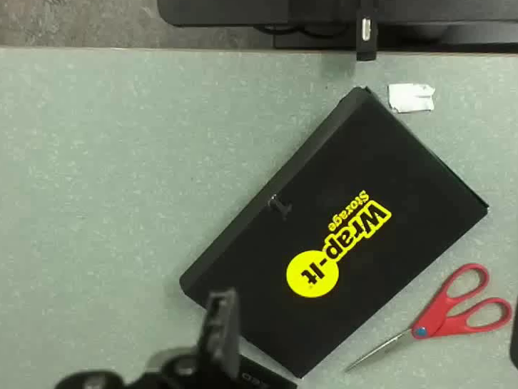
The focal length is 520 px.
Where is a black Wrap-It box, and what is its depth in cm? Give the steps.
Pixel: (364, 208)
Opposite edges: (267, 182), (389, 299)
Apparent size = sqrt((389 - 267)^2 + (299 - 182)^2) = 169 px
Physical size ≈ 16.9 cm
Depth = focal length * physical size / apparent size = 520 * 16.9 / 169 = 52.0 cm
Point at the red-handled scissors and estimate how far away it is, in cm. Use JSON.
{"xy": [433, 325], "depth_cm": 53.7}
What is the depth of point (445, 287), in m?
0.527
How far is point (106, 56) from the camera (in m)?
0.540
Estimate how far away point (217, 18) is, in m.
0.510
